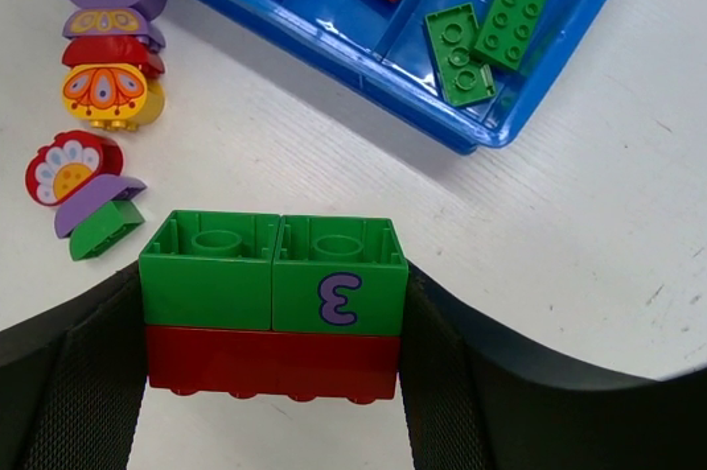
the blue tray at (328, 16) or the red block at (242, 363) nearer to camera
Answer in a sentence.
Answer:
The nearer to the camera, of the blue tray at (328, 16) and the red block at (242, 363), is the red block.
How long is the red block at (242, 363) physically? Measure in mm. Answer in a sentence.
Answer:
Along its longest axis, the red block at (242, 363) measures 62 mm.
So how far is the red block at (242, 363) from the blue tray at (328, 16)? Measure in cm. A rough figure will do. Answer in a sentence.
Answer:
Taking depth into account, the red block at (242, 363) and the blue tray at (328, 16) are 29 cm apart.
